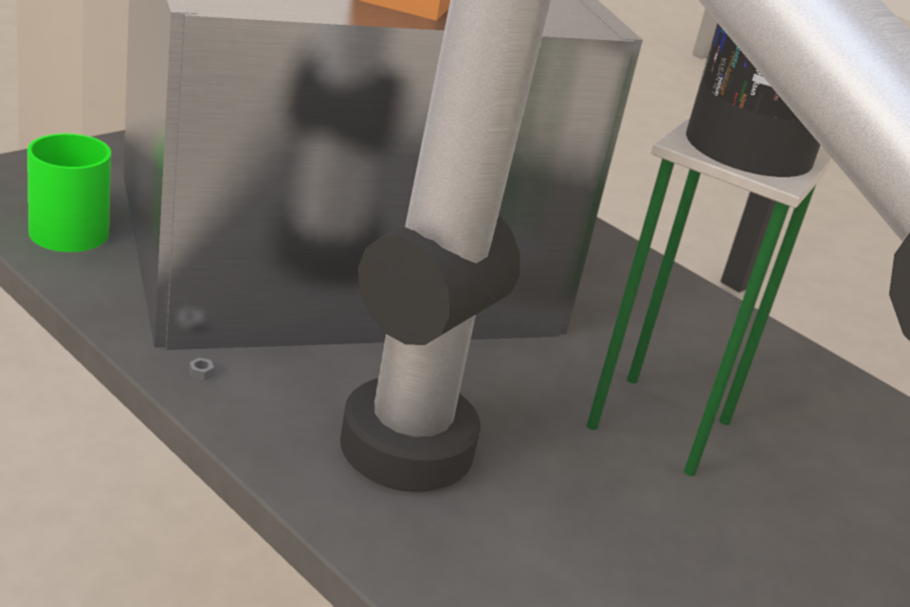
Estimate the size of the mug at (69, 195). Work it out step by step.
Actual span: about 10.1 cm
Edge pixels: (69, 134), (69, 251)
Span in pixels = 251 - 134 = 117 px
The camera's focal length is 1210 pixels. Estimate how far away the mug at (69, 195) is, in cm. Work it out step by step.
Depth = focal length * actual span / span in pixels = 1210 * 10.1 / 117 = 104.5 cm
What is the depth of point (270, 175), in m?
0.87
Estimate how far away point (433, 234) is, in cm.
74.5
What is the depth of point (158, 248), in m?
0.88
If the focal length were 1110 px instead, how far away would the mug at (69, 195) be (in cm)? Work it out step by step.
Depth = focal length * actual span / span in pixels = 1110 * 10.1 / 117 = 95.8 cm
